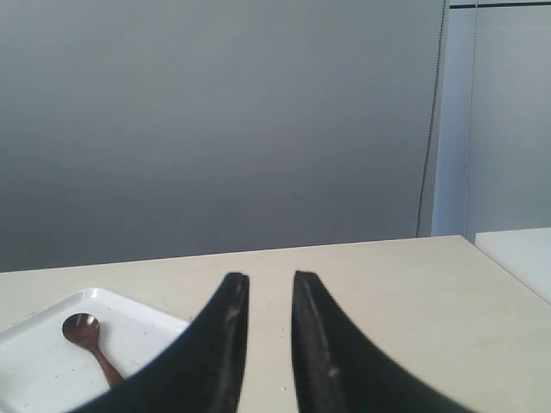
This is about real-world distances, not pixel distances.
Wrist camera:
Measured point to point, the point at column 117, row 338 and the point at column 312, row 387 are fifty centimetres apart.
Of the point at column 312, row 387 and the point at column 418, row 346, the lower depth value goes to the point at column 312, row 387.
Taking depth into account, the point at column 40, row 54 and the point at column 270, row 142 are forty-eight centimetres apart.
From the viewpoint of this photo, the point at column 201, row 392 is six centimetres away.
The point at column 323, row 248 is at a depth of seventy-three centimetres.
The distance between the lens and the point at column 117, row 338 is fifty-one centimetres.
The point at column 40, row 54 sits eighty-three centimetres from the camera.
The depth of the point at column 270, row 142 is ninety-three centimetres.
